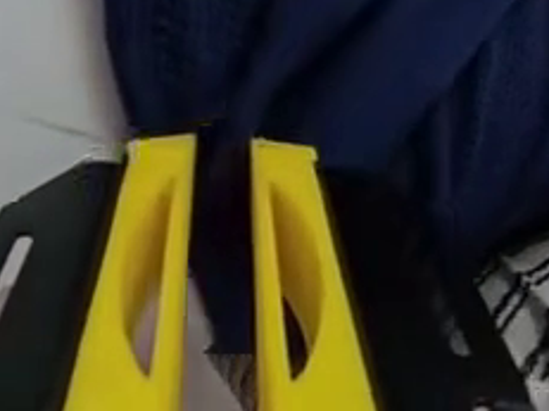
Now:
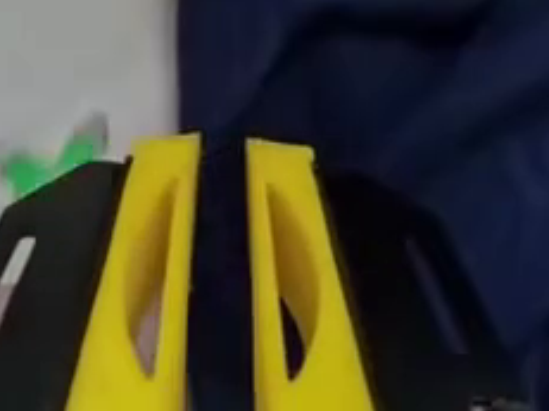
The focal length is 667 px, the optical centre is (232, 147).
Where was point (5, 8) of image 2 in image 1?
out of view
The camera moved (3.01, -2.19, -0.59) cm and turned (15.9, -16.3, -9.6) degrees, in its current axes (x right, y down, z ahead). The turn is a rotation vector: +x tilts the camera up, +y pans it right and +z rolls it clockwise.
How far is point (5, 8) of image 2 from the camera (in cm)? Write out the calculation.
Match in image 1: out of view, so can't triangulate
Depth by eye ≈ 19.6 cm
